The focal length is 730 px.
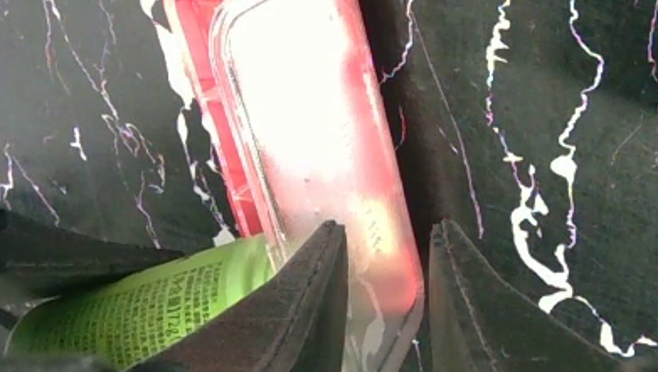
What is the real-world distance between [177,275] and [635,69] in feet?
0.457

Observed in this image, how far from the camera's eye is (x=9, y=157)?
365 mm

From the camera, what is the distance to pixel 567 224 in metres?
0.204

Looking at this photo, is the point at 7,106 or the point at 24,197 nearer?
the point at 7,106

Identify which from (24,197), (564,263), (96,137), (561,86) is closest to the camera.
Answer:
(561,86)

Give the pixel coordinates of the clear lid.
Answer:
(310, 115)

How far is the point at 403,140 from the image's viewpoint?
22.3 centimetres

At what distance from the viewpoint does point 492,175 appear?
0.211 m

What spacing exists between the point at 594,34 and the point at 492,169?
52mm

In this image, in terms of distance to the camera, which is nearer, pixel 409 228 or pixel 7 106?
pixel 409 228

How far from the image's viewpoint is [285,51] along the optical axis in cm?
17.7

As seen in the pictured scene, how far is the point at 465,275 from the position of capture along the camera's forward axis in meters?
0.116

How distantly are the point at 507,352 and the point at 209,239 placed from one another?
0.233 metres

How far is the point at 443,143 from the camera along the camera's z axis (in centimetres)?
21.5

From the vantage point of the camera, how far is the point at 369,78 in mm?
206

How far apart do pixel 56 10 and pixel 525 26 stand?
192mm

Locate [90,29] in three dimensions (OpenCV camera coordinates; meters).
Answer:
(-0.090, -0.060, 0.283)

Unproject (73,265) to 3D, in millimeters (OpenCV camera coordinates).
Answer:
(-73, 22, 220)
